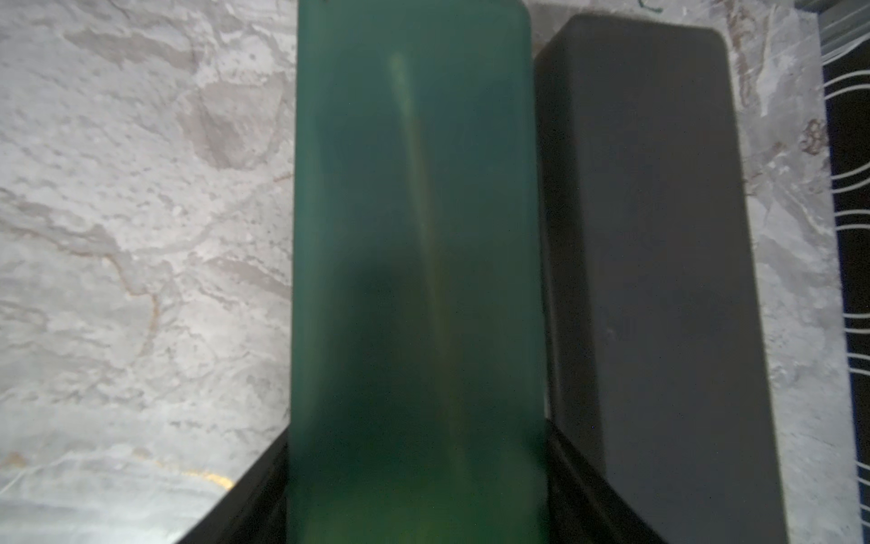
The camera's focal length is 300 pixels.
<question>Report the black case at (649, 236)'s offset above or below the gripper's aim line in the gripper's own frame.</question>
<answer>Up: 5.2 centimetres</answer>
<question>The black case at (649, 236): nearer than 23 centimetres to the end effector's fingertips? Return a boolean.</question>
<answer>True</answer>
